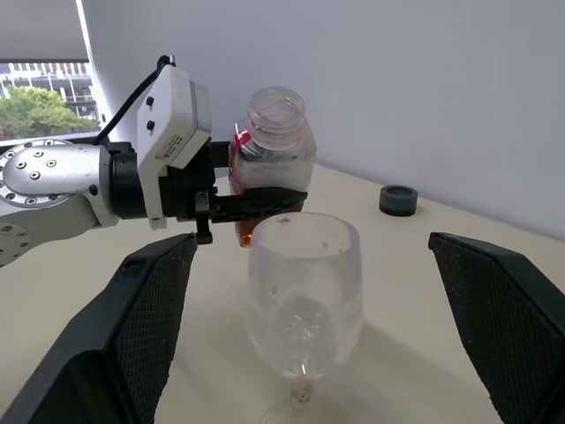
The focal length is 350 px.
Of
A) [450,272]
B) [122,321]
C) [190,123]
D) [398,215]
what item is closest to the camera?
[122,321]

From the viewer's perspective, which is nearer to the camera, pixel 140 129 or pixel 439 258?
pixel 439 258

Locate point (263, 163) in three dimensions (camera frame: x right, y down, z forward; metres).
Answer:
(-0.008, -0.033, 0.228)

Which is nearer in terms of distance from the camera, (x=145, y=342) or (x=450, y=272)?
(x=145, y=342)

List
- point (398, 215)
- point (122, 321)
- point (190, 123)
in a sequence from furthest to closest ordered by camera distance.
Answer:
point (398, 215) > point (190, 123) > point (122, 321)

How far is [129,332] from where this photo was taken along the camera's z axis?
61 millimetres

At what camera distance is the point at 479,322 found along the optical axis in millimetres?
79

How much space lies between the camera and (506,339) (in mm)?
70

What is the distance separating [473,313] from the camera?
0.267 ft

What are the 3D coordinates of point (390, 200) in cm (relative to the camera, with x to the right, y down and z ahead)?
(19.2, -2.3, 58.1)

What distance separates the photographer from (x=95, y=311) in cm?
6.3

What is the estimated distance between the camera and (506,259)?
0.074m

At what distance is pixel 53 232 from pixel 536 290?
0.264 metres

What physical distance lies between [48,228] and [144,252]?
194 mm

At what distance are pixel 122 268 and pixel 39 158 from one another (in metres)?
0.204

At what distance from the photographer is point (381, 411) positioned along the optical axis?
270 millimetres

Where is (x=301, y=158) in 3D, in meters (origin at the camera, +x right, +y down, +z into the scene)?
(0.017, -0.038, 0.233)

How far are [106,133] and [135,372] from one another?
0.784ft

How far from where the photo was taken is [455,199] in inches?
24.15

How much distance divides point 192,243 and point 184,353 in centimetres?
26.1

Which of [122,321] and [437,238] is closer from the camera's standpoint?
[122,321]

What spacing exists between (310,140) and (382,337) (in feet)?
0.685

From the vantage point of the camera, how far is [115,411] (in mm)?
61
